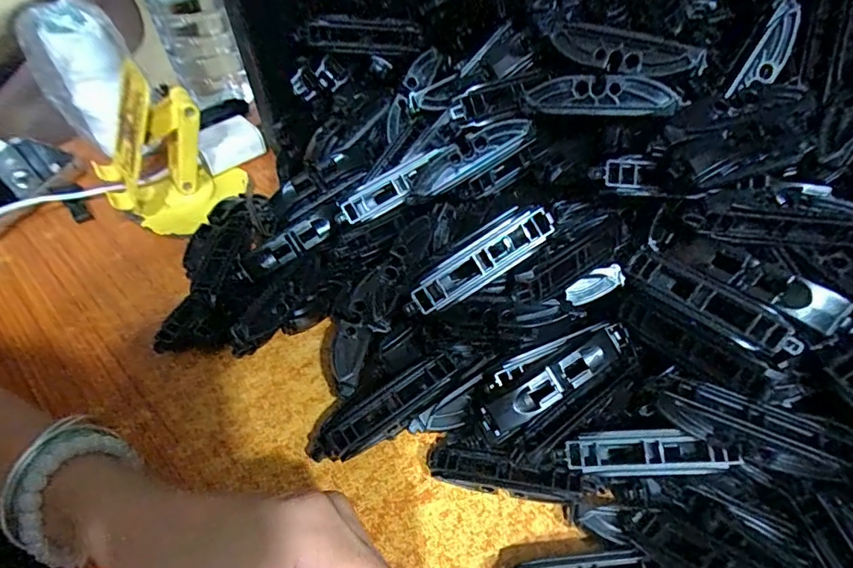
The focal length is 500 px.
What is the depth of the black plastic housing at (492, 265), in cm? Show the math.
Edge pixels: (415, 309), (549, 212)
Real span ≈ 7.9 cm
Apparent span = √((549 − 415)² + (309 − 212)²) = 165 px
Depth = focal length × real span / apparent span = 500 × 7.9 / 165 = 23.9 cm
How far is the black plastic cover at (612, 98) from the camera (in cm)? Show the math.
Edge pixels: (524, 97), (681, 97)
Real span ≈ 8.0 cm
Apparent span = 681 − 524 = 157 px
Depth = focal length × real span / apparent span = 500 × 8.0 / 157 = 25.5 cm
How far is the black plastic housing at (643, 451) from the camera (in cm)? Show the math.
Edge pixels: (566, 463), (741, 458)
Real span ≈ 7.9 cm
Apparent span = √((741 − 566)² + (463 − 458)²) = 175 px
Depth = focal length × real span / apparent span = 500 × 7.9 / 175 = 22.6 cm
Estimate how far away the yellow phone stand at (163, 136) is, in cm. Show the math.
Edge pixels: (129, 61), (230, 199)
Real span ≈ 12.7 cm
Apparent span = √((230 − 129)² + (199 − 61)²) = 171 px
Depth = focal length × real span / apparent span = 500 × 12.7 / 171 = 37.1 cm
